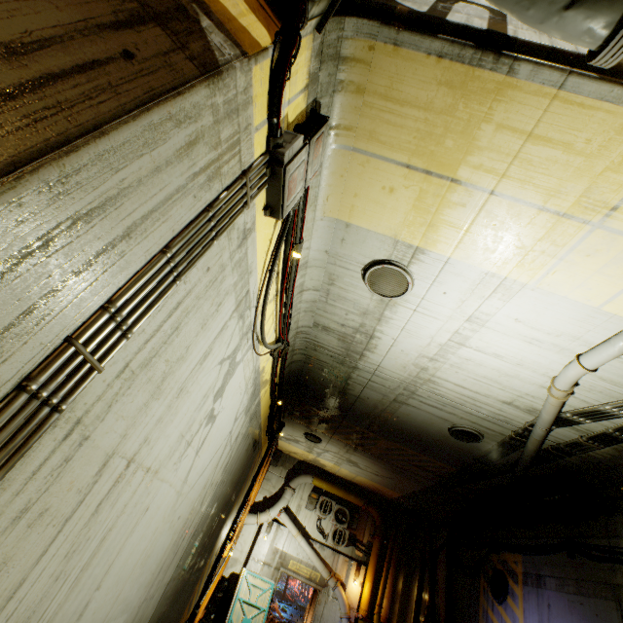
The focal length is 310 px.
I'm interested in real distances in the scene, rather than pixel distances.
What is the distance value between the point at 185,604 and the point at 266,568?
8.52 m

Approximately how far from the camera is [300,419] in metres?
12.1

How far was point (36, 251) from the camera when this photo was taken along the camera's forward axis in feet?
3.74

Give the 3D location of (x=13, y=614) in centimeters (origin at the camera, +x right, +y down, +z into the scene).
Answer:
(-167, 170, 175)

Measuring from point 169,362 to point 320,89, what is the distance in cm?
305

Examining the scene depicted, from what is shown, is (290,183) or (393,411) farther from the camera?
(393,411)

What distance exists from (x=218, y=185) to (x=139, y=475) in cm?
240

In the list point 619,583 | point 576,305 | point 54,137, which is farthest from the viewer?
point 619,583

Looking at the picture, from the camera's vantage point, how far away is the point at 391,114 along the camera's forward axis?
3.45 m

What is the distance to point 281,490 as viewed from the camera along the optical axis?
639 inches

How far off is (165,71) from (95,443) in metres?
2.08

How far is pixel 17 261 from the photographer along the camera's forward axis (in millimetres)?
1090

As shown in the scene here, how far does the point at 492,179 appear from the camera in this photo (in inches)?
140

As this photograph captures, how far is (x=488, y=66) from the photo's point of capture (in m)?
2.88

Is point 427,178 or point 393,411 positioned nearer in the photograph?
point 427,178

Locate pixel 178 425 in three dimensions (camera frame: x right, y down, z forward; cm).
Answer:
(-127, 109, 298)

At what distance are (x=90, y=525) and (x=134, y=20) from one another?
9.87 feet

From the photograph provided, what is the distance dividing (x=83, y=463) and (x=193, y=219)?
5.26 ft

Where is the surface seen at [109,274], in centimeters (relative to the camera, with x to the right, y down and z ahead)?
(-98, -18, 150)

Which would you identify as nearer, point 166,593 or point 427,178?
point 427,178

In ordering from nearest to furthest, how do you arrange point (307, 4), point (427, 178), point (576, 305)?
point (307, 4)
point (427, 178)
point (576, 305)

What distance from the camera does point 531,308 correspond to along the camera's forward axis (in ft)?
15.2

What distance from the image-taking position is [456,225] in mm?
4113
